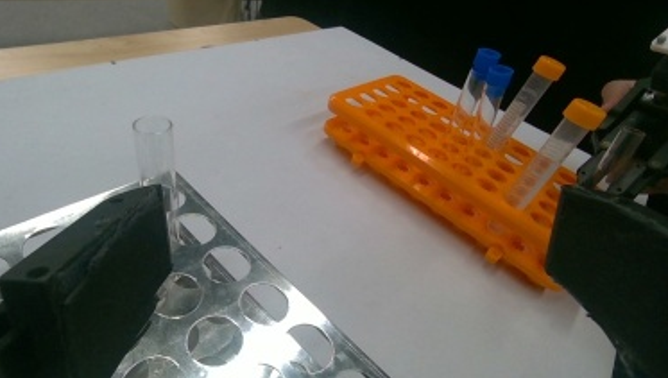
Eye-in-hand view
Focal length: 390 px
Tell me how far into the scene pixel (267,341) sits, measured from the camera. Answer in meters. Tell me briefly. From the viewpoint of this photo, pixel (267,341) is 0.137 meters away.
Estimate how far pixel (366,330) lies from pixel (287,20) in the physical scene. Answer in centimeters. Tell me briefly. Straight-line distance, pixel (287,20) to pixel (366,330): 59.2 centimeters.
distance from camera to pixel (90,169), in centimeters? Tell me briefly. Pixel (90,169) sits 27.1 centimeters from the camera.
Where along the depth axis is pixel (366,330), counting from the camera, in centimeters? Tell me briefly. The camera is separated from pixel (366,330) by 23.4 centimeters.
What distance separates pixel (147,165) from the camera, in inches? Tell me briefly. Pixel (147,165) lies at roughly 6.1 inches from the camera.
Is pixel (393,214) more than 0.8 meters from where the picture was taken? No.
